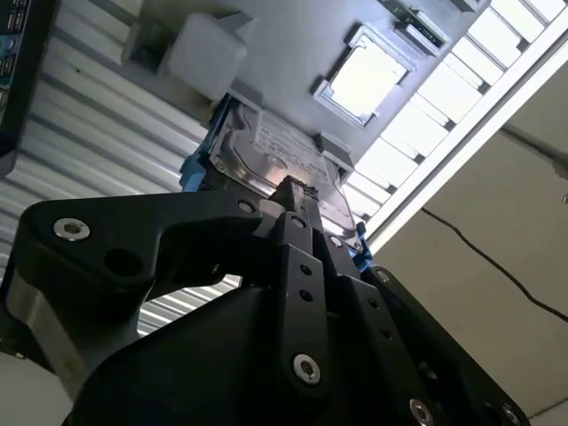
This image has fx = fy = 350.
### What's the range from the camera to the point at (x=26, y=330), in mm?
The z-distance from the camera to the point at (x=26, y=330) is 74 mm.

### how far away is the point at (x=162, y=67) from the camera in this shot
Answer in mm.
Along the camera's viewing axis, the point at (x=162, y=67) is 244 mm out.

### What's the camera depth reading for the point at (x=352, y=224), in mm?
From where the picture was taken, the point at (x=352, y=224) is about 205 mm away.

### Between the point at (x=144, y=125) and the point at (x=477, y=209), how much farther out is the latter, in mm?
Seen from the camera, the point at (x=477, y=209) lies further off than the point at (x=144, y=125) by about 851 mm.

